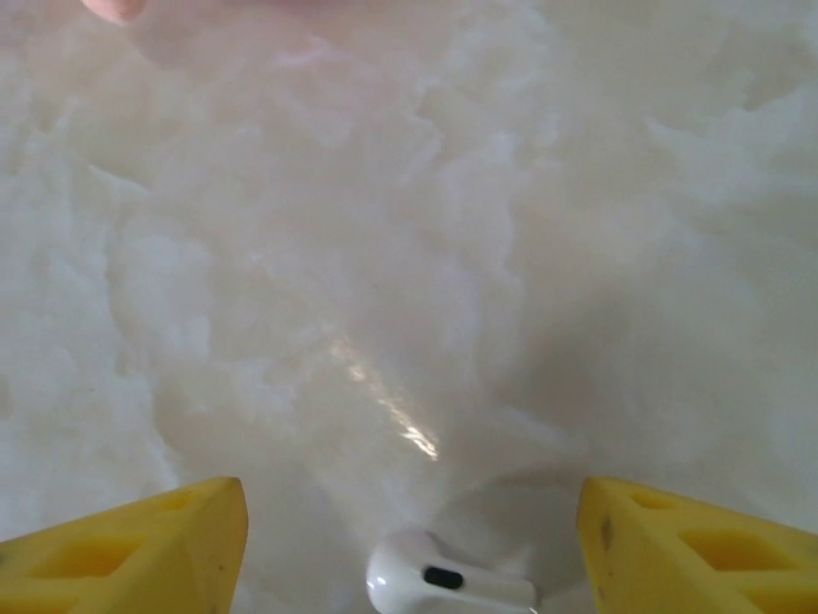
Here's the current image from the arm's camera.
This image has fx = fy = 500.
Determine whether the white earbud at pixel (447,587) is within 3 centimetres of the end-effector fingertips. Yes
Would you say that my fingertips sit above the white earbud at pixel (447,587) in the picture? Yes
